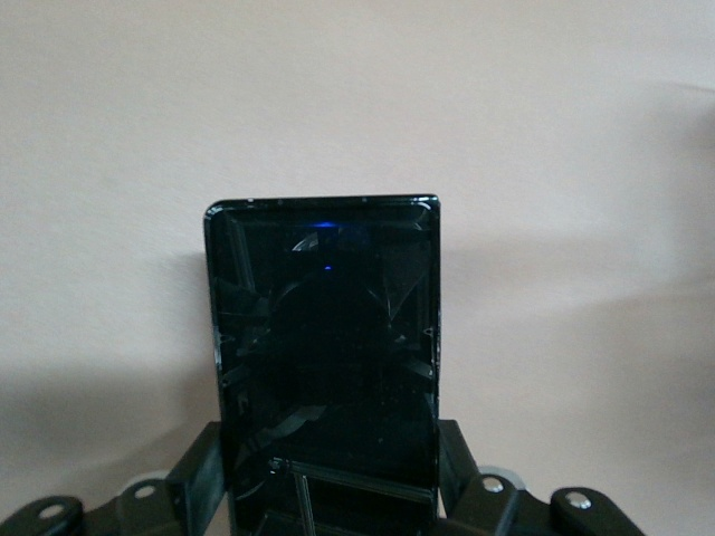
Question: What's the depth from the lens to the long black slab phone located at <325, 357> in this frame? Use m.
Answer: Around 0.136 meters.

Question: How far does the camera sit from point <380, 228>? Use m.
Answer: Maybe 0.130 meters.

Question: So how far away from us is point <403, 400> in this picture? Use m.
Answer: Close to 0.137 meters.

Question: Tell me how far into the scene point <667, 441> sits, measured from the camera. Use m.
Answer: Maybe 0.261 meters.

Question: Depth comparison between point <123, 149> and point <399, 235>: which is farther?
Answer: Point <123, 149> is the more distant one.

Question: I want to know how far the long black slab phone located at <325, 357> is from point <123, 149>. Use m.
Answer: Around 0.123 meters.

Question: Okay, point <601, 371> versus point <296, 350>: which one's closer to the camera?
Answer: I'd say point <296, 350>.

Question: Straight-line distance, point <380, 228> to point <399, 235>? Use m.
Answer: approx 0.006 meters

